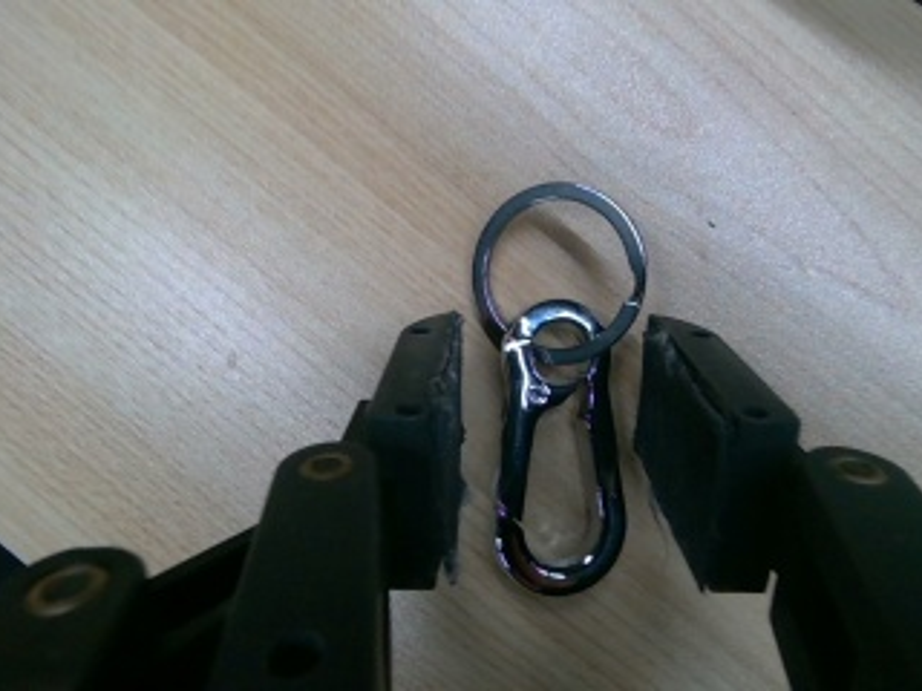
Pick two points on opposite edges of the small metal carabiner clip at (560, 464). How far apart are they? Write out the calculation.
Actual size ≈ 5.0 cm
Edges: (560, 300), (560, 594)
Size in pixels = 594 - 300 = 294 px
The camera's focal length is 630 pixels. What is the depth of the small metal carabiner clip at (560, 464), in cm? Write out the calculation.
Distance = focal length · actual size / size in pixels = 630 · 5.0 / 294 = 10.7 cm
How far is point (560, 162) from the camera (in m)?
0.112
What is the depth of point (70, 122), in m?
0.115
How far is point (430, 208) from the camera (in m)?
0.112
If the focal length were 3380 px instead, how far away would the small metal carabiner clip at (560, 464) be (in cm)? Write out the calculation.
Distance = focal length · actual size / size in pixels = 3380 · 5.0 / 294 = 57.5 cm
